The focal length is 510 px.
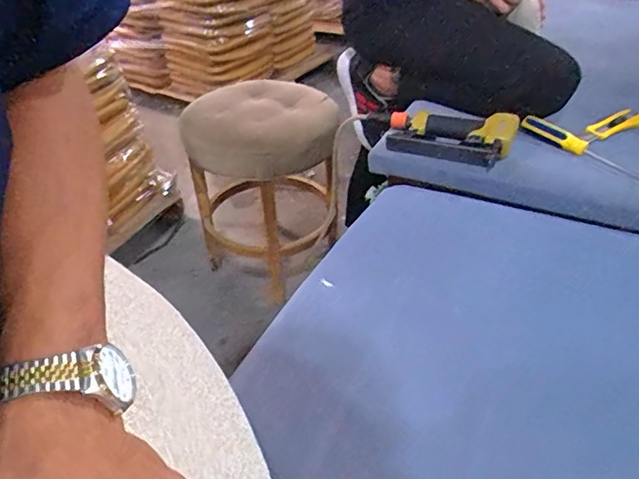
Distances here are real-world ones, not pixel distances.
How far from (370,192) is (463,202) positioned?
39.4 centimetres

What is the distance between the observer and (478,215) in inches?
31.77

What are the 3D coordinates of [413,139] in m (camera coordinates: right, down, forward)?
(0.158, -0.167, 0.841)

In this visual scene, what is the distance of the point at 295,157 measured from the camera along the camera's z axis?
1484 mm

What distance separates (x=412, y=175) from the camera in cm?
85.5

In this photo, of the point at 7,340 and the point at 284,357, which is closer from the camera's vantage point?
the point at 7,340

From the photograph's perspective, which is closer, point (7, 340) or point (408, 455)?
point (7, 340)

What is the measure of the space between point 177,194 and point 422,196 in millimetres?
1407

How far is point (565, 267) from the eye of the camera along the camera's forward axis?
2.444 ft

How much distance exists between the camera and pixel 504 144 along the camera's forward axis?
0.784m

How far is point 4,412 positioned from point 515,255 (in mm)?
711

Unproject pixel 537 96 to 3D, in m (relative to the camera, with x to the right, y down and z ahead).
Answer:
(0.417, -0.274, 0.952)

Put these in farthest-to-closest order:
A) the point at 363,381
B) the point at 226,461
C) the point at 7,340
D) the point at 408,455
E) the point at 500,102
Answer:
1. the point at 500,102
2. the point at 363,381
3. the point at 408,455
4. the point at 226,461
5. the point at 7,340

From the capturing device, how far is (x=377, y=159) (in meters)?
0.902

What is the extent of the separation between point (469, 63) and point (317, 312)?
0.736 m

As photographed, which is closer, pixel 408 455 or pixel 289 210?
pixel 408 455

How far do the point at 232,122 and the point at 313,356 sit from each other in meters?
1.070

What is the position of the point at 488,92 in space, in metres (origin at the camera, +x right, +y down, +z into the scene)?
(0.368, -0.320, 1.085)

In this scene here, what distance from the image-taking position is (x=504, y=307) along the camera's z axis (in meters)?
0.775

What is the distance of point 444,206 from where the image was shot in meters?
0.834

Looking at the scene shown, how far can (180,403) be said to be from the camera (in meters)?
0.375

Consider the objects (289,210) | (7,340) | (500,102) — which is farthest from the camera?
(289,210)

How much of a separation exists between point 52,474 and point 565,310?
2.268ft
